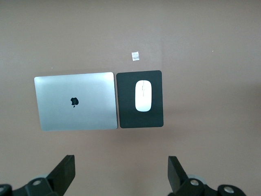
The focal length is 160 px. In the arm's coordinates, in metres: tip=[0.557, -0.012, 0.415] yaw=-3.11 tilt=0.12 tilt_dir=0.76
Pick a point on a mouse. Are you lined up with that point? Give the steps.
Mouse: pixel (142, 95)
Going straight down, the gripper lands at: (139, 97)
Offset right in the image ~ 0.013 m
Offset up in the image ~ 0.008 m
Image right, in the arm's axes = (cos(yaw), sin(yaw)) = (cos(-3.11), sin(-3.11)) = (-1.000, -0.032)
Image up, in the arm's axes = (-sin(yaw), cos(yaw)) = (0.032, -1.000)
Move = offset right * image right + offset up * image up = 0.013 * (-1.000, -0.032) + 0.008 * (0.032, -1.000) = (-0.013, -0.008) m
Target = tip + move = (0.557, -0.012) + (-0.013, -0.008) = (0.544, -0.020) m
Distance to move = sqrt((-0.013)**2 + (-0.008)**2) = 0.015 m
Lined up (within 0.02 m)? 0.015 < 0.02, so yes
